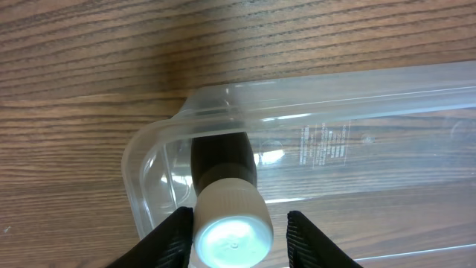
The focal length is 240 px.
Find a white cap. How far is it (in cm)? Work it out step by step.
Pixel: (232, 220)
Edges: (194, 222), (271, 222)
Size in the image = 271 - 194 = 77 px
Physical size ≈ 2.7 cm
Distance from the camera = focal length * physical size / size in the image = 240 * 2.7 / 77 = 8.4 cm
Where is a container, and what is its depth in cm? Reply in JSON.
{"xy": [362, 135], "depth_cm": 20.6}
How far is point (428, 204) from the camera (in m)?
0.246
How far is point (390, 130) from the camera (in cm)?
20.6
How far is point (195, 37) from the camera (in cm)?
16.4
